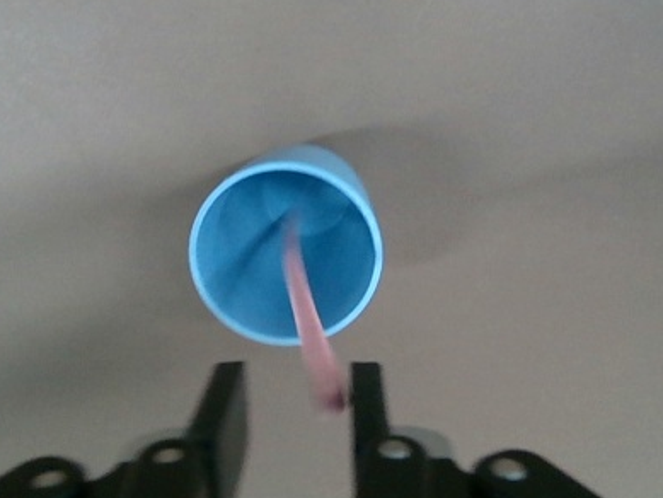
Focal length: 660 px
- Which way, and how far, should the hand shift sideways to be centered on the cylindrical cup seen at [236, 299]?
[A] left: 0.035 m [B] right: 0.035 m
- A
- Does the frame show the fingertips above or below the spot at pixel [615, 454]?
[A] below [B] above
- B
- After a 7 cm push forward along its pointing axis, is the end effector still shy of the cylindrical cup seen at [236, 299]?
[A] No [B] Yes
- B
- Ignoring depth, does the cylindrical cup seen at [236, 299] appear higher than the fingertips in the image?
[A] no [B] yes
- B
